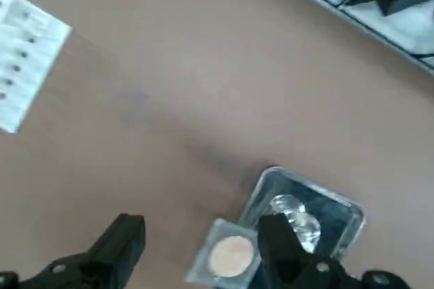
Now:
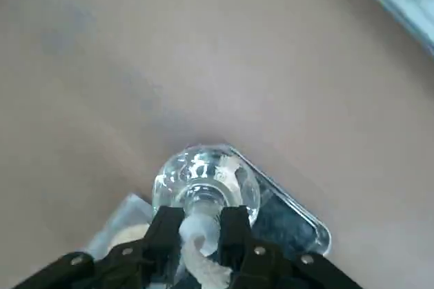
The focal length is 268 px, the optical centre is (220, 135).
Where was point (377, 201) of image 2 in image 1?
[391, 176]
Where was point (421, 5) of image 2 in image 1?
[392, 23]
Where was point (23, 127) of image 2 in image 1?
[117, 189]
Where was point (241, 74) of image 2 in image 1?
[271, 109]
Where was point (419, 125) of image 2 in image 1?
[409, 113]
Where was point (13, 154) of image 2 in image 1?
[115, 210]
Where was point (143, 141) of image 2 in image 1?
[210, 176]
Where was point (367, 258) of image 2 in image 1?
[393, 217]
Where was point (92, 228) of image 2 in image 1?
[188, 249]
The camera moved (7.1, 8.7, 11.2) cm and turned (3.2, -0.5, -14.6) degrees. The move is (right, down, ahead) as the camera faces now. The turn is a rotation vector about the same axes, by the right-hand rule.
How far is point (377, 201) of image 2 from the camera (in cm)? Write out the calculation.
Same point in image 1: (391, 176)
Lens distortion: small
With the camera's turn undone = (391, 176) rotated by (-3.2, 0.5, 14.6) degrees = (379, 235)
Parallax in y = 235 − 201 = 34 px
Pixels from centre = 235 − 135 = 100 px
Depth = (focal length × move down − pixels from centre × move ahead) / parallax = (268 × 8.7 − 100 × 11.2) / 34 = (2331.6 − 1120) / 34 = 1211.6 / 34 = 35.6 cm
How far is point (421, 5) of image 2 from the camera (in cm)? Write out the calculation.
Same point in image 1: (392, 23)
Lens distortion: small
With the camera's turn undone = (392, 23) rotated by (-3.2, 0.5, 14.6) degrees = (413, 86)
Parallax in y = 86 − 5 = 81 px
Pixels from centre = 86 − 135 = -49 px
Depth = (focal length × move down − pixels from centre × move ahead) / parallax = (268 × 8.7 − (-49) × 11.2) / 81 = (2331.6 − (-548.8)) / 81 = 2880.4 / 81 = 35.6 cm
